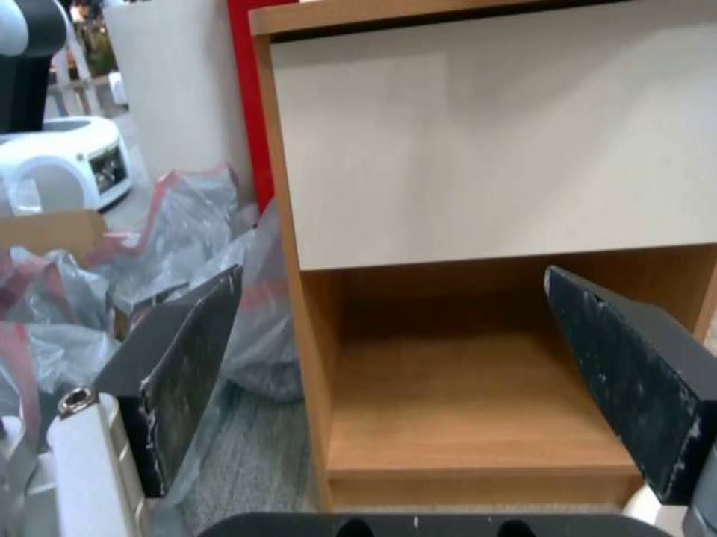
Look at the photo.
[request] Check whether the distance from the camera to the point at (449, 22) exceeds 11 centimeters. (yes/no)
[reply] yes
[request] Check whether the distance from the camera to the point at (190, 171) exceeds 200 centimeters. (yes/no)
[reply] no
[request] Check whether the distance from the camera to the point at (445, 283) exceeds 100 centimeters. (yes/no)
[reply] no
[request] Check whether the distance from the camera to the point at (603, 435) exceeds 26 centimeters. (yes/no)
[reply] yes
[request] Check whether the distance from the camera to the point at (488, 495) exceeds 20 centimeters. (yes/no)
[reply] yes
